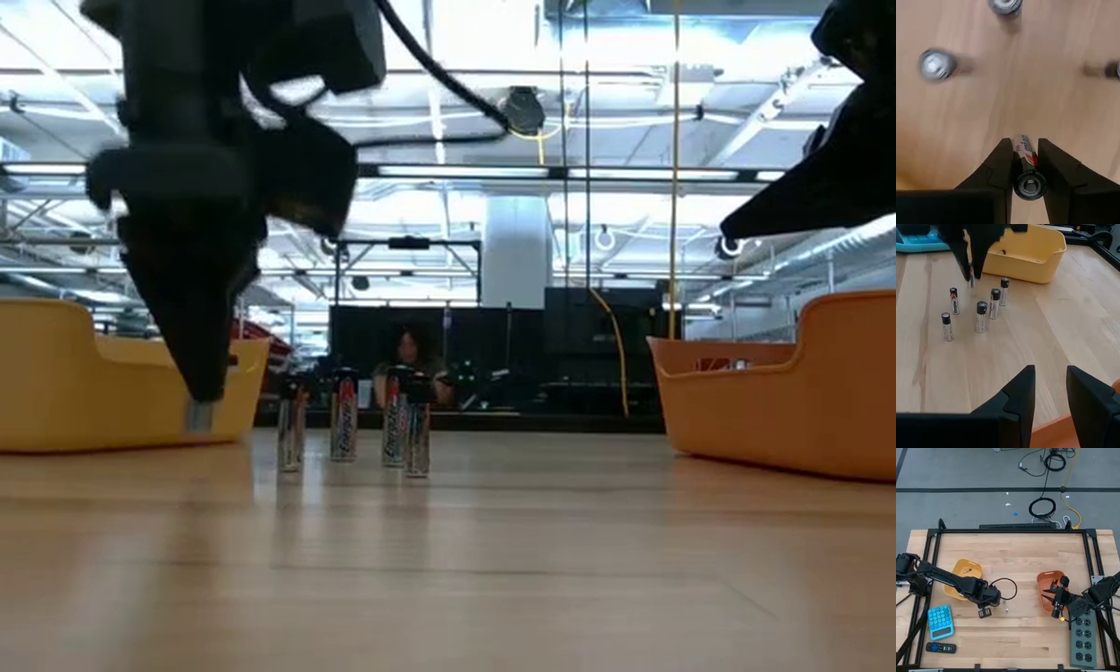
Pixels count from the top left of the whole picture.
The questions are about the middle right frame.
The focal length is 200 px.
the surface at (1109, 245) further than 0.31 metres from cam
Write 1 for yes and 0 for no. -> 1
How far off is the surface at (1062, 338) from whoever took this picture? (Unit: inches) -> 12.2
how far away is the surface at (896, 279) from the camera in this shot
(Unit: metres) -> 0.374
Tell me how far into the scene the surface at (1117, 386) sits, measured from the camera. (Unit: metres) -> 0.169
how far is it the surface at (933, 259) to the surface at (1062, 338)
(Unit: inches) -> 12.6
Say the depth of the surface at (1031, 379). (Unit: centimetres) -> 8.4
